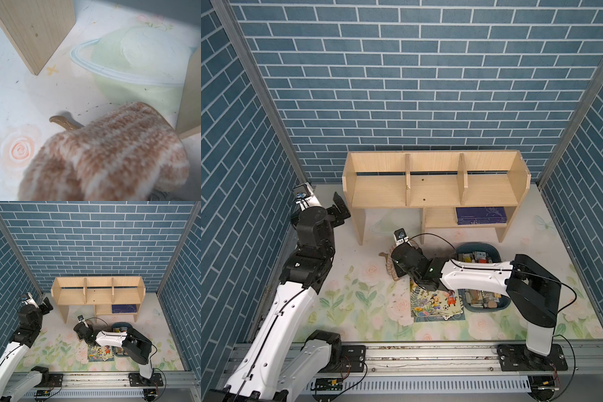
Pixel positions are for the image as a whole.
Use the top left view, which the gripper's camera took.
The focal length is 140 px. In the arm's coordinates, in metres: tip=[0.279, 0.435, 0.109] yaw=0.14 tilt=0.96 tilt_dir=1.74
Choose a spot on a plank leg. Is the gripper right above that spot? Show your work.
Plank leg: pixel (31, 15)
Where the gripper would land: (94, 174)
Gap right in the picture ≈ -0.089 m
Gap up in the picture ≈ 0.185 m
Picture right, in the arm's axes = (cos(yaw), sin(yaw)) = (cos(0.14), sin(0.14)) = (0.990, 0.140)
Picture up, in the arm's axes = (-sin(yaw), cos(yaw)) = (-0.140, 0.990)
Move = gap right · picture right + gap up · picture up = -0.089 · (0.990, 0.140) + 0.185 · (-0.140, 0.990) = (-0.114, 0.171) m
Goal = tip + move = (0.279, 0.435) + (-0.114, 0.171) = (0.165, 0.606) m
Distance to move = √((-0.114)² + 0.171²) = 0.206 m
Lined up (within 0.02 m)? 0.206 ≥ 0.02, so no
